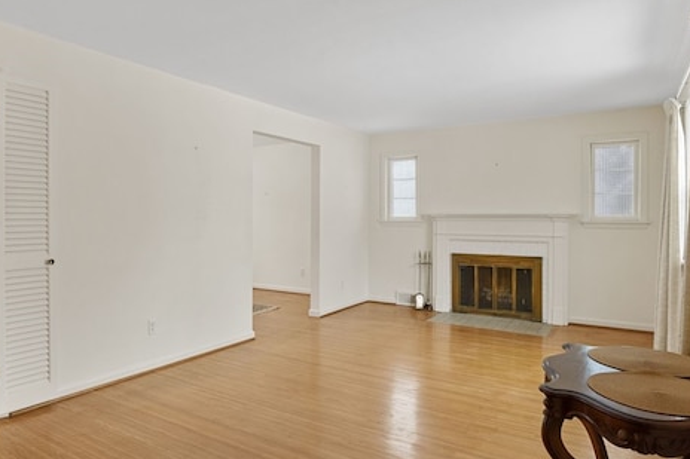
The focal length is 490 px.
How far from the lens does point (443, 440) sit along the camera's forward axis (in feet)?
9.42

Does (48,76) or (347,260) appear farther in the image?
(347,260)

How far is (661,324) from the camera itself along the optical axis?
383 cm

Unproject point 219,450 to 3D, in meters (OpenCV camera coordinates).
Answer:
(-0.70, 1.22, 2.63)

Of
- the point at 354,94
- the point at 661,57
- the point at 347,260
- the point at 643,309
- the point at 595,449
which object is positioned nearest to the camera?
the point at 595,449

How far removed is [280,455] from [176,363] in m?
1.89

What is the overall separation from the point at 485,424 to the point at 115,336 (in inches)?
108

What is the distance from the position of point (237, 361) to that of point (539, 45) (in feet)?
11.5

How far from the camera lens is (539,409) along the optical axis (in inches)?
134

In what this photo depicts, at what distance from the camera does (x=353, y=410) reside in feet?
10.7

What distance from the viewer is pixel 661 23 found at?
3334 mm

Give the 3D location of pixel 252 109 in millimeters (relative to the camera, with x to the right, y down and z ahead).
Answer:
(-990, -1272, 5048)

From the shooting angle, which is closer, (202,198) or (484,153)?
(202,198)

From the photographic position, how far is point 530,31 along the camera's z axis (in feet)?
11.1

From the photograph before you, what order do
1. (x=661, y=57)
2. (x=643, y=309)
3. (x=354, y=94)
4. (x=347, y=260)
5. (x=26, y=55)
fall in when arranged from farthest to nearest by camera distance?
(x=347, y=260) → (x=643, y=309) → (x=354, y=94) → (x=661, y=57) → (x=26, y=55)

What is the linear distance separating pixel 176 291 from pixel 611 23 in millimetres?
3814

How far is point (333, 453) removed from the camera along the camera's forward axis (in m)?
2.65

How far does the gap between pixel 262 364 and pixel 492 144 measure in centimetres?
426

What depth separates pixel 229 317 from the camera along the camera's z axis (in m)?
4.77

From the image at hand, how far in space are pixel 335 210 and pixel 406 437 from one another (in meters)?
4.02

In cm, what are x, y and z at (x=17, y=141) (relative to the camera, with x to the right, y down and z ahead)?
(-214, -57, 297)

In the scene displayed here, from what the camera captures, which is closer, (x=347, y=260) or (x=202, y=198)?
(x=202, y=198)

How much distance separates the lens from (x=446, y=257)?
6.78m
